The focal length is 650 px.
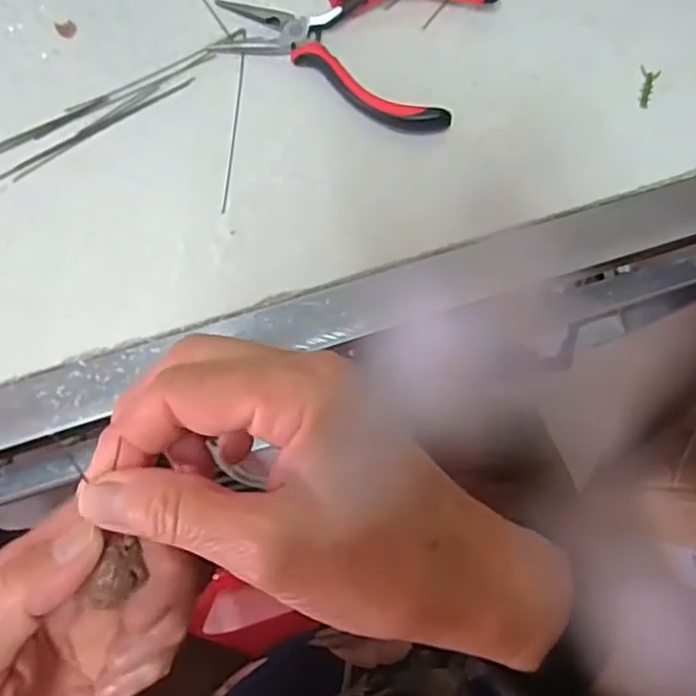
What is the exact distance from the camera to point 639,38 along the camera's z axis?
33.9 cm

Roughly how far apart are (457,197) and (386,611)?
0.212 metres

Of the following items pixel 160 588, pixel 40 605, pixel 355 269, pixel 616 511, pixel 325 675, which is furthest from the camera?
pixel 616 511

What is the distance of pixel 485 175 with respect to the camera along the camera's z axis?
1.066 ft

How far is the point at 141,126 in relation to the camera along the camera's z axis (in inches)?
13.06

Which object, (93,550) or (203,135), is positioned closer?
(93,550)

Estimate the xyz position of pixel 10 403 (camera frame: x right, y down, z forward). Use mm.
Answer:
(-158, 26, 308)

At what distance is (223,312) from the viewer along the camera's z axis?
316mm

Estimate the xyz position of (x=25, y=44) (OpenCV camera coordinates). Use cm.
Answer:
(-16.4, -15.5, 33.4)

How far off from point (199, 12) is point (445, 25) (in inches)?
5.05

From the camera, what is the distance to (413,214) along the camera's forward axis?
1.056ft

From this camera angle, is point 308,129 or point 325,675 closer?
point 308,129

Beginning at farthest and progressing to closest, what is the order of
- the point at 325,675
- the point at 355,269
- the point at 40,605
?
1. the point at 325,675
2. the point at 355,269
3. the point at 40,605

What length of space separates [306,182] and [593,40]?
169 mm

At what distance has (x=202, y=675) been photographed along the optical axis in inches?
19.70

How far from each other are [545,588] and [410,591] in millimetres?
43

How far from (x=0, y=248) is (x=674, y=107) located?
346mm

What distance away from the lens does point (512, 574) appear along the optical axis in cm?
18.7

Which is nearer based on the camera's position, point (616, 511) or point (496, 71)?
point (496, 71)

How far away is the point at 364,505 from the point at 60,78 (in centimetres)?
28.1

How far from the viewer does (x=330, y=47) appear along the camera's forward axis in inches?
12.93

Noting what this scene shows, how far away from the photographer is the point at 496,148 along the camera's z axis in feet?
1.073

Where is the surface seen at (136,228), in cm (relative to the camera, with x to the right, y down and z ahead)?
(-10.4, -5.9, 32.3)
